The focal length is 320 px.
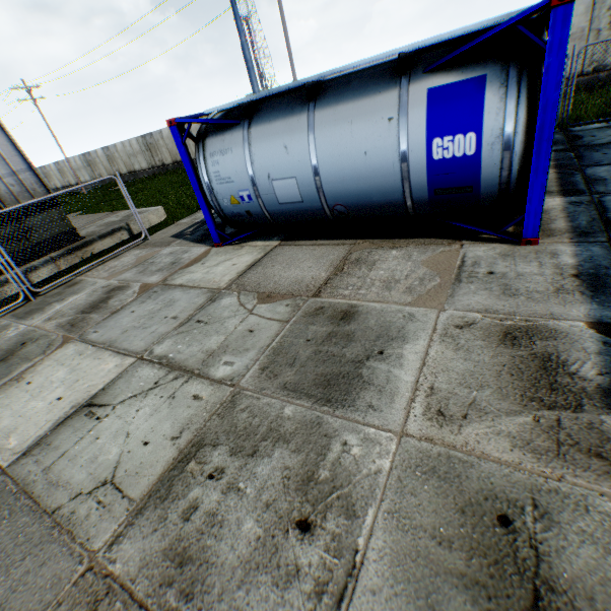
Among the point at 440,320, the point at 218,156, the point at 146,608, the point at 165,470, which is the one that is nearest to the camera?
the point at 146,608

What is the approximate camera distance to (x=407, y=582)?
208 centimetres

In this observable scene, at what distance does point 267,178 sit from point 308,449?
213 inches

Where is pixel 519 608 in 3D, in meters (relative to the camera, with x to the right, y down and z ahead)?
(1.21, 1.71, 1.88)

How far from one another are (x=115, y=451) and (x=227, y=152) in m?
5.89

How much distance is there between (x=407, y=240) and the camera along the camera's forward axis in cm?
628

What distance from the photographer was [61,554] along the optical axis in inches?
105

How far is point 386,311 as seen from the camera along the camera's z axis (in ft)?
14.8

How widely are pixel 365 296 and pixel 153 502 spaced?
3588 mm

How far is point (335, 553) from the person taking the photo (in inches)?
89.8

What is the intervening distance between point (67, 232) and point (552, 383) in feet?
43.6

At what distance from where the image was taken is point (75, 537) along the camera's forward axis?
9.09ft

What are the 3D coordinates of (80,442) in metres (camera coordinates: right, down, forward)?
(-2.59, 1.57, 3.70)

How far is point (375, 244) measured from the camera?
6454 millimetres

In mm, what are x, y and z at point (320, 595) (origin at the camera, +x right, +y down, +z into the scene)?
(93, 1861, 2110)

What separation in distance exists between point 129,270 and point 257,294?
15.8 feet

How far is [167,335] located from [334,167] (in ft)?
13.5

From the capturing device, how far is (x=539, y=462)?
2.49 m

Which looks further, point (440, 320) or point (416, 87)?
point (416, 87)

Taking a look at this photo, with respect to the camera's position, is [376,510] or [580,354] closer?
[376,510]

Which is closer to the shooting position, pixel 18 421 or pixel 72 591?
pixel 72 591

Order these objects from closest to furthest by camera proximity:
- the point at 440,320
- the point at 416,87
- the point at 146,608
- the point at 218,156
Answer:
1. the point at 146,608
2. the point at 440,320
3. the point at 416,87
4. the point at 218,156

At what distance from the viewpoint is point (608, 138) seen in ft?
28.7
